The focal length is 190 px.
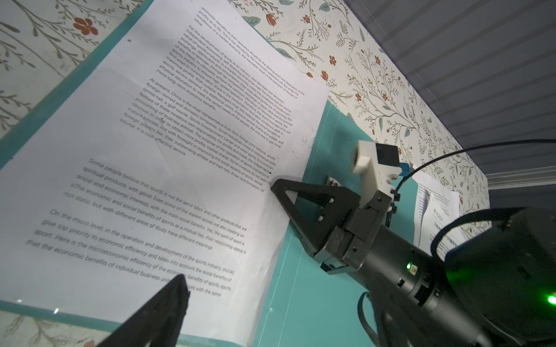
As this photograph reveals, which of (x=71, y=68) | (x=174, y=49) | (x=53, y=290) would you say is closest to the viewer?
(x=53, y=290)

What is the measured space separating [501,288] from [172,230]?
0.750 feet

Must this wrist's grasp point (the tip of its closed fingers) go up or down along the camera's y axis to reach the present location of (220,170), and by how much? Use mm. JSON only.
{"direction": "up", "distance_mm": 54}

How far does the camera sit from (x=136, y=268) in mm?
150

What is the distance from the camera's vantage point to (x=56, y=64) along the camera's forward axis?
14.6cm

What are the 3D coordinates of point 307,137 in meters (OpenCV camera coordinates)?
(0.039, -0.045, 0.264)

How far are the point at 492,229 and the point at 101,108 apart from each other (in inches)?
11.57

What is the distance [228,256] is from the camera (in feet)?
0.609

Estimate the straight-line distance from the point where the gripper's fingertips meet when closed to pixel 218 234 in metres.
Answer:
0.106

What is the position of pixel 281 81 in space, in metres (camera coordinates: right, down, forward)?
(0.004, -0.114, 0.258)

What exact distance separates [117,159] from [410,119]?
1.706 ft

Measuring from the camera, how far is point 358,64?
1.193 feet

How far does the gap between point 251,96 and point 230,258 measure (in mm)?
167

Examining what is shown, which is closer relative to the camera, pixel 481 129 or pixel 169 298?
pixel 169 298

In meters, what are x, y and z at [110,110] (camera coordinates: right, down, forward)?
(-0.136, -0.048, 0.158)

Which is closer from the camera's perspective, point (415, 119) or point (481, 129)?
point (415, 119)

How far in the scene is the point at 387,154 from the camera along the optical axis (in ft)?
0.716

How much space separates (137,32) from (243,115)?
0.115 meters

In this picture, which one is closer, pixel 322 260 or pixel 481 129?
pixel 322 260

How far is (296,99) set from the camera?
0.267m

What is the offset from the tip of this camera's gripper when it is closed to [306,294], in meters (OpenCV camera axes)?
(0.032, 0.077, 0.127)

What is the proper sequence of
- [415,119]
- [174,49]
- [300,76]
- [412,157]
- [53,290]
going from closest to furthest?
1. [53,290]
2. [174,49]
3. [300,76]
4. [412,157]
5. [415,119]

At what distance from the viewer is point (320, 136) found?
277 mm

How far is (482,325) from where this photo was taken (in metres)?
0.140

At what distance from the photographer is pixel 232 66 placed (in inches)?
8.79

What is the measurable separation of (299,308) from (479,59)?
0.591 meters

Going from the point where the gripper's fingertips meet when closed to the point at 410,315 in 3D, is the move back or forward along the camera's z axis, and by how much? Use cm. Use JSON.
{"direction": "back", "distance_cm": 2.6}
